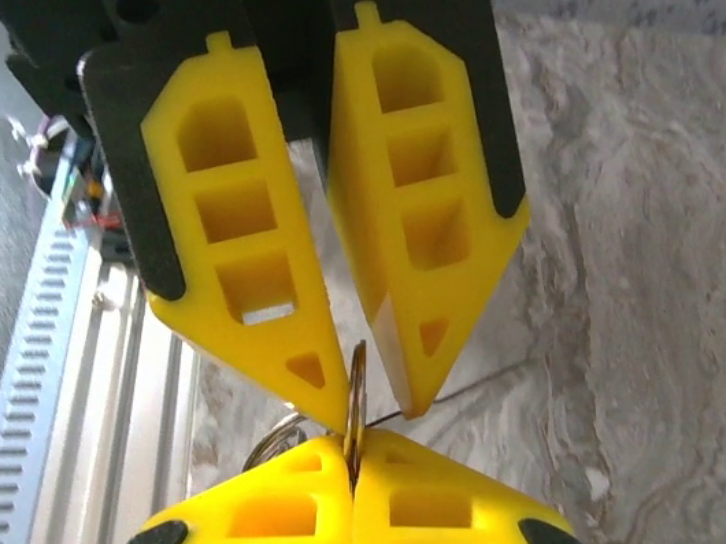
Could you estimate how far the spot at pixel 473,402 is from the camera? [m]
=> 0.409 meters
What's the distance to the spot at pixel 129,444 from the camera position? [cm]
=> 35.2 centimeters
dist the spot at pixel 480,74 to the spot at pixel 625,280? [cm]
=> 45.4 centimeters
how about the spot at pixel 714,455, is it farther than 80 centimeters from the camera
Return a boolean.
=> False
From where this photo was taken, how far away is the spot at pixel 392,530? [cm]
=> 6.3 centimeters
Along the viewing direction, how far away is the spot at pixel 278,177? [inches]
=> 3.2 inches
